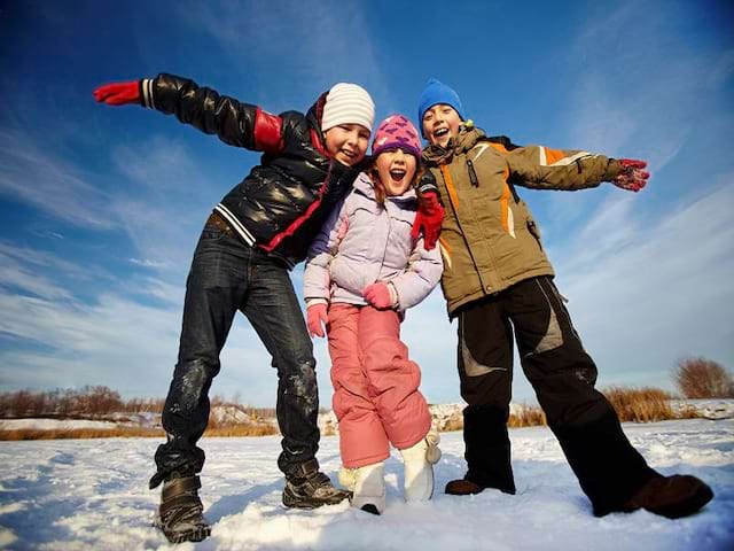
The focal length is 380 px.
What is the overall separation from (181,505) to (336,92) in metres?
2.46

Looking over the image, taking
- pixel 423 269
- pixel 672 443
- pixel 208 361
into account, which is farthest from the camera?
pixel 672 443

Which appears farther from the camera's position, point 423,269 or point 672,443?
point 672,443

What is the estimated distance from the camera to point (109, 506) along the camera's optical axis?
7.00 ft

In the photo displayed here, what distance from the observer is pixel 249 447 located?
6570mm

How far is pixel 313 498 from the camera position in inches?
77.8

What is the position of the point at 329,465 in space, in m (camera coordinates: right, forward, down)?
(-0.39, 3.93, 1.98)

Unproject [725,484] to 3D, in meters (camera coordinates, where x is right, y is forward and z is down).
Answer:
(1.57, 1.65, 0.92)

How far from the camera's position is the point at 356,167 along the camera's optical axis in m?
2.45

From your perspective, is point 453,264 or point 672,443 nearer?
point 453,264

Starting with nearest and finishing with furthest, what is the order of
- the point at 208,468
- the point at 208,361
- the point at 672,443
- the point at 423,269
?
the point at 208,361
the point at 423,269
the point at 672,443
the point at 208,468

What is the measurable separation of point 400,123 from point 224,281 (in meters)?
1.54

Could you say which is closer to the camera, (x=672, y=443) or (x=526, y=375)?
(x=526, y=375)

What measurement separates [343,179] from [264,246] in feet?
2.04

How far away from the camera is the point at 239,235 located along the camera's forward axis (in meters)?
2.17

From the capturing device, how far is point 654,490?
1.43 metres

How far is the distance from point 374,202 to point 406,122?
638 millimetres

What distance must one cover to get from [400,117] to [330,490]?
236 centimetres

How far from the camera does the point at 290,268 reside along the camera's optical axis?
2.41m

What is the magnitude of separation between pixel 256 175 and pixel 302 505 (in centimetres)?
187

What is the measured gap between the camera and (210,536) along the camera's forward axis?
148cm

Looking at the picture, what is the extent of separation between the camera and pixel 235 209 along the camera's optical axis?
2.20m

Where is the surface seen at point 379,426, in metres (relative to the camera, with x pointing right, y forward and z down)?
(0.06, 2.01, 0.81)
